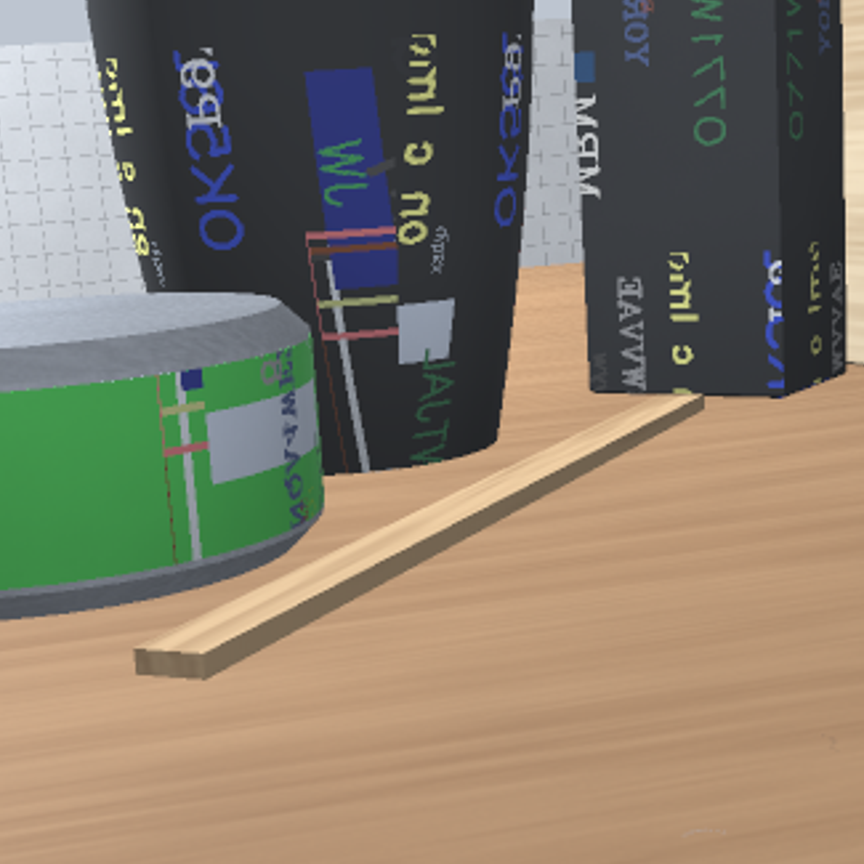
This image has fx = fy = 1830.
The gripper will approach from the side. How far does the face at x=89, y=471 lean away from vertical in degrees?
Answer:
roughly 0 deg
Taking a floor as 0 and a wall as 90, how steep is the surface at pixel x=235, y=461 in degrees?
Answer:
roughly 90 deg
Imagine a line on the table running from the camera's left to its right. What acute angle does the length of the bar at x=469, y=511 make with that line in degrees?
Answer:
roughly 64 deg
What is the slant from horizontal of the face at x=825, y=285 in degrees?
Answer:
roughly 90 deg
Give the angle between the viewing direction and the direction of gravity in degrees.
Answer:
roughly 81 deg
